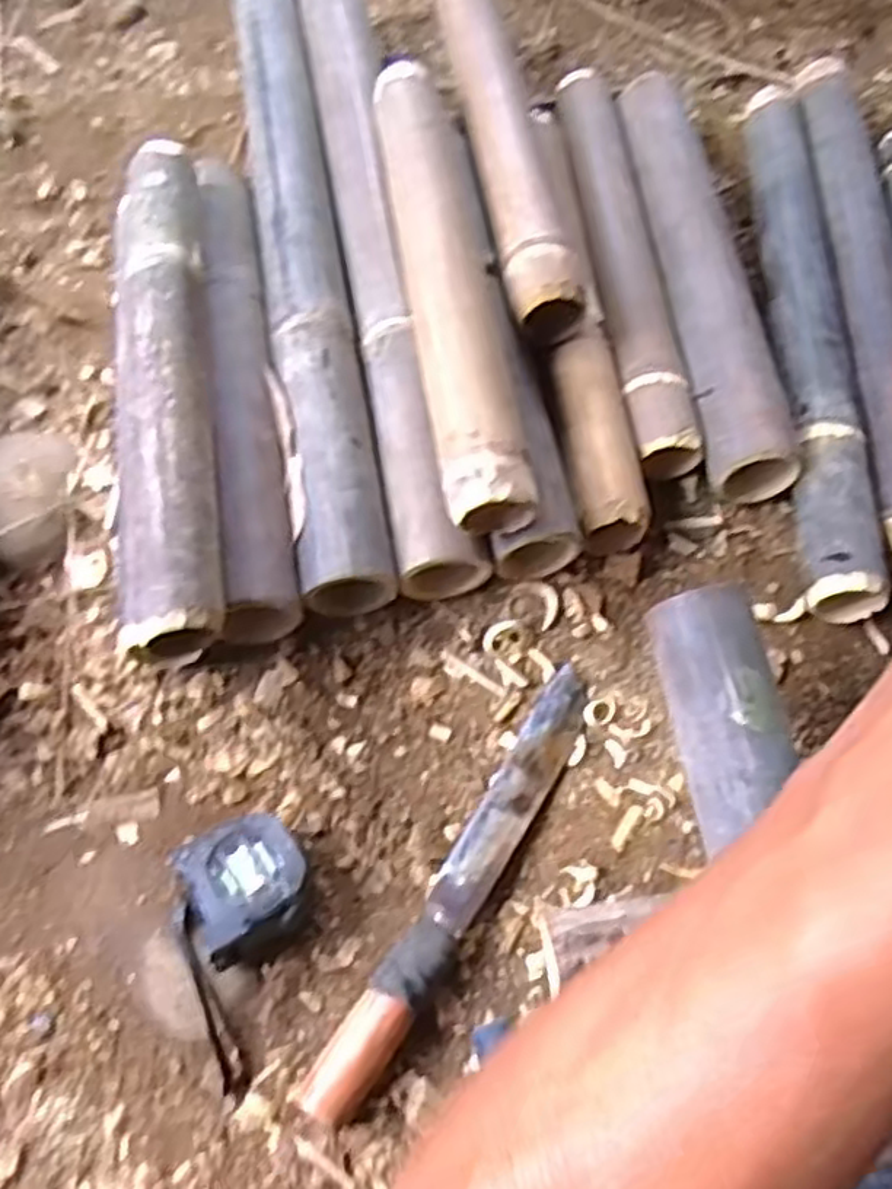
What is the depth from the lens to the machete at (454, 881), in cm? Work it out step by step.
Opposite edges: (584, 684), (314, 1123)
Real size across the line of sight ≈ 36.0 cm
Apparent size = √((584 - 314)² + (1123 - 684)²) = 515 px
Focal length ≈ 890 px
Depth = focal length · real size / apparent size = 890 · 36.0 / 515 = 62.2 cm
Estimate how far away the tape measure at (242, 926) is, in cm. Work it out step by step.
Opposite edges: (230, 820), (246, 1087)
Real size across the line of sight ≈ 17.7 cm
Apparent size = √((246 - 230)² + (1087 - 820)²) = 267 px
Depth = focal length · real size / apparent size = 890 · 17.7 / 267 = 59.0 cm
